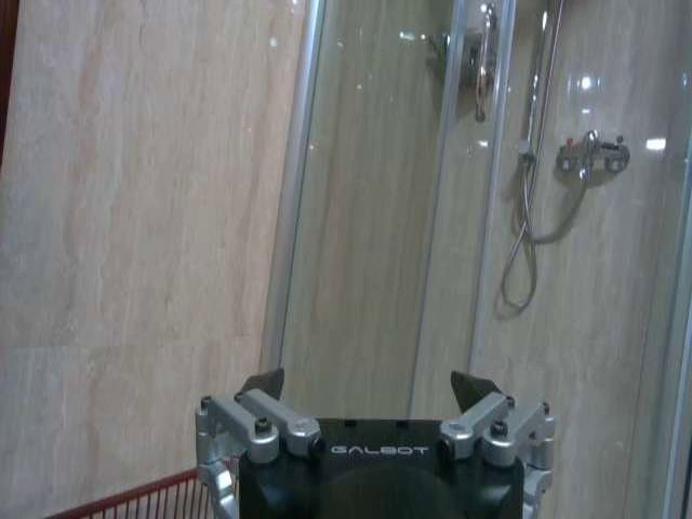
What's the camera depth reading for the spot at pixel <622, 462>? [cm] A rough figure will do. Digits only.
109
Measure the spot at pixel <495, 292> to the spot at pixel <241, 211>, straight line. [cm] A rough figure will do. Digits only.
98
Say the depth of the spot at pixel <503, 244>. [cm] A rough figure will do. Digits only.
134
